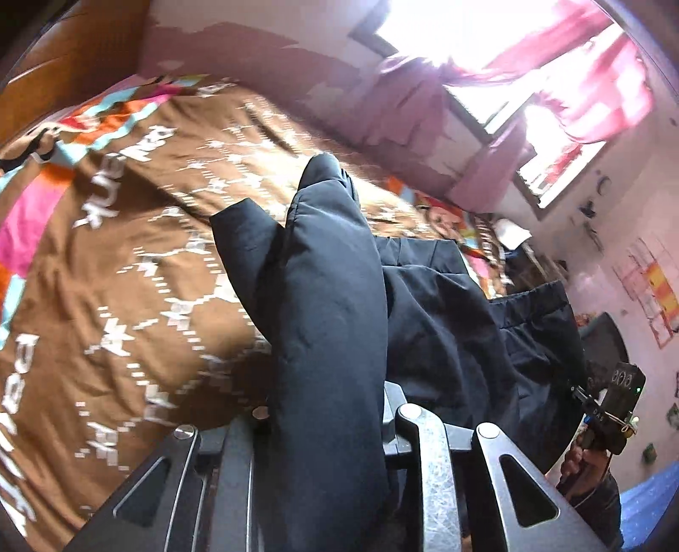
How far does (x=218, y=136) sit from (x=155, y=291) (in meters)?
0.43

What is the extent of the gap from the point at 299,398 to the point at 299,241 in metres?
0.06

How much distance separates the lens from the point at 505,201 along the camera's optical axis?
138.3cm

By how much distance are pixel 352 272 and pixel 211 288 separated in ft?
0.66

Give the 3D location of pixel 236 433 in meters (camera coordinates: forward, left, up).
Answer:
(0.067, 0.032, -0.049)

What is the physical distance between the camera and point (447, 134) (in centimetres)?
107.8

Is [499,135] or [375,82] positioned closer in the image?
[375,82]

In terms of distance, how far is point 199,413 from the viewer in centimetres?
17.2

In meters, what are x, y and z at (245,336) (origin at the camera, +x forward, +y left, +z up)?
(0.240, 0.091, -0.059)

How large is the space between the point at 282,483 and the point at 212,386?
0.563 feet

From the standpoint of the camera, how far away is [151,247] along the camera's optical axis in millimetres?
243

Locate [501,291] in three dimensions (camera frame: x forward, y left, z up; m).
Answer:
(1.115, -0.798, -0.062)

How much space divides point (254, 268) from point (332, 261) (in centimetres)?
4.8

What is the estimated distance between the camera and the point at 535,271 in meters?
1.38

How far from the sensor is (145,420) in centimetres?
13.9

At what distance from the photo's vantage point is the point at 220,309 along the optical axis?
242 mm

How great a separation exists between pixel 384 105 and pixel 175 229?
96.0cm

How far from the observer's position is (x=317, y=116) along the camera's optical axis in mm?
962

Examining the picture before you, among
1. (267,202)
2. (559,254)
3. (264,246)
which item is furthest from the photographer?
(559,254)

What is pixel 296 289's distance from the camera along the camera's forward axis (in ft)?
0.30

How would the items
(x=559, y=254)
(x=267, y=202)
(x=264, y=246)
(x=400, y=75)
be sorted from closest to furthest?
(x=264, y=246) < (x=267, y=202) < (x=400, y=75) < (x=559, y=254)

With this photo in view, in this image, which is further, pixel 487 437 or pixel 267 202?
pixel 267 202

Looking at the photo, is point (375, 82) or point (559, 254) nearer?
point (375, 82)
